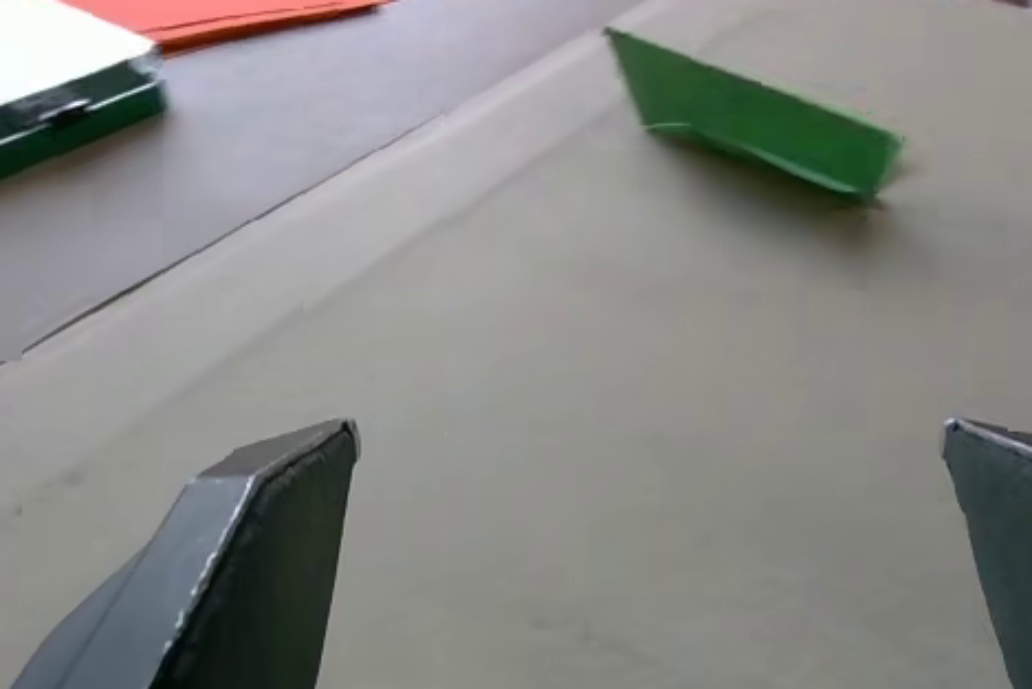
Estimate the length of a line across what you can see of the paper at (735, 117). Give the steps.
True size: about 12.9 cm
Opposite edges: (622, 76), (887, 172)
Size in pixels = sqrt((887 - 622)^2 + (172 - 76)^2) = 282 px
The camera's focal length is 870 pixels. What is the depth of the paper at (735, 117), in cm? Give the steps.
Distance = focal length * true size / size in pixels = 870 * 12.9 / 282 = 39.8 cm
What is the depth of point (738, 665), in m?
0.216
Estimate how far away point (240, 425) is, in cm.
25.4
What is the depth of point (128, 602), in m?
0.065
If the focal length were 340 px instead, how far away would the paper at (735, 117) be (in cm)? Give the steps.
Distance = focal length * true size / size in pixels = 340 * 12.9 / 282 = 15.6 cm
